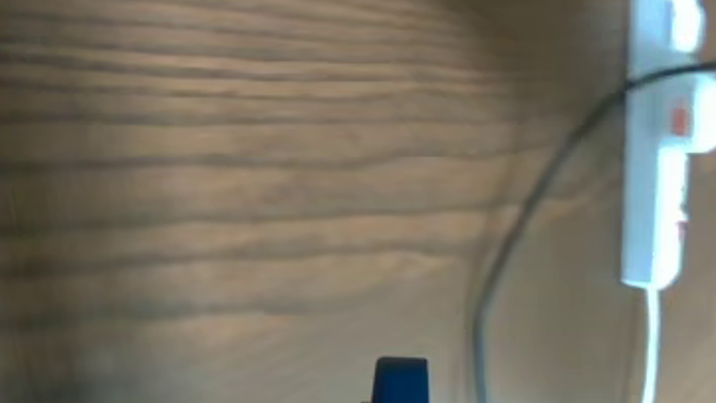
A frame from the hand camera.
what is distance of the spot at pixel [143, 374] to the camera
a: 7.7 inches
b: 2.6 inches
c: 4.5 inches
d: 1.5 inches
a: 7.7 inches
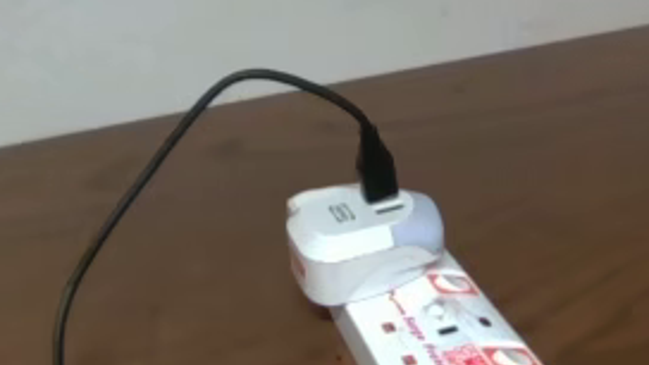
what is distance of the spot at pixel [13, 251] to the camera
a: 8.3 inches
b: 18.0 inches
b: 18.0 inches
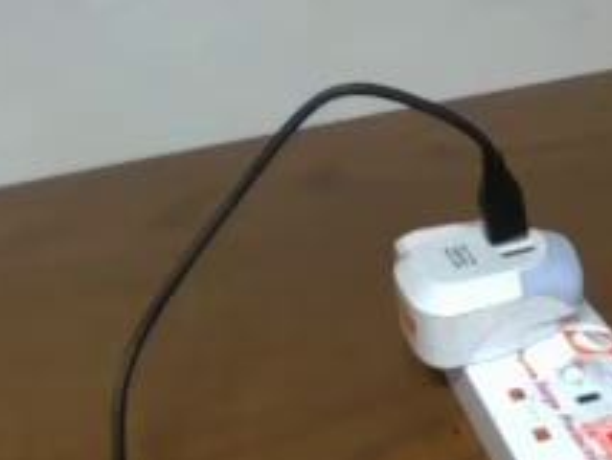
what is distance of the spot at pixel [208, 107] to the camera
a: 24.3 inches
b: 45.3 inches
c: 84.7 inches
a: 24.3 inches
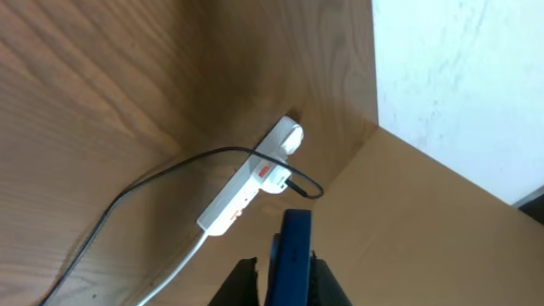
what is distance of the spot at pixel [189, 225] to the camera
a: 20.2 inches
b: 29.3 inches
a: 20.2 inches
